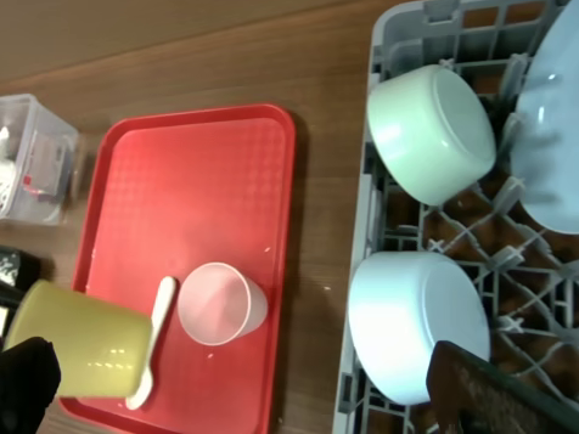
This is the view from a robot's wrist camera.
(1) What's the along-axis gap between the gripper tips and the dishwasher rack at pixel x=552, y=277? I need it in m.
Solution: 0.208 m
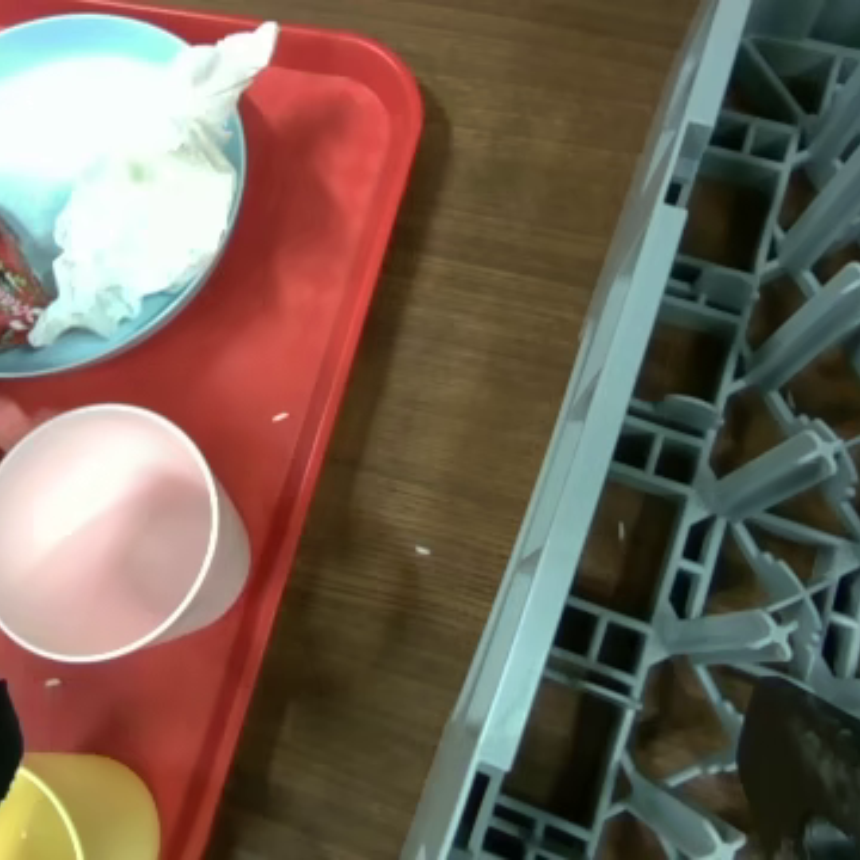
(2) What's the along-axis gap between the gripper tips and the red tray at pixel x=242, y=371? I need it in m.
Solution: 0.236 m
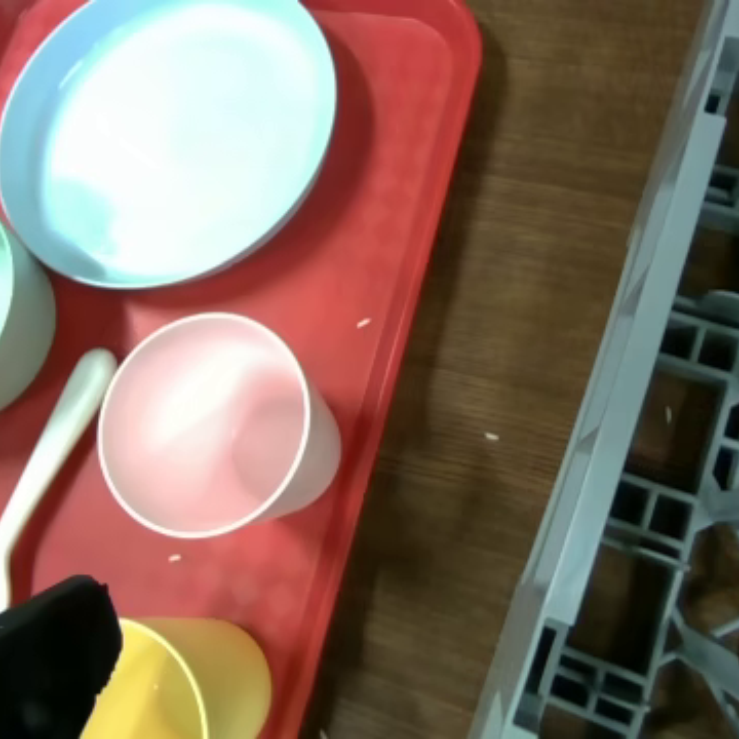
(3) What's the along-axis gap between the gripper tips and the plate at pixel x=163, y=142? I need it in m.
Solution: 0.300 m
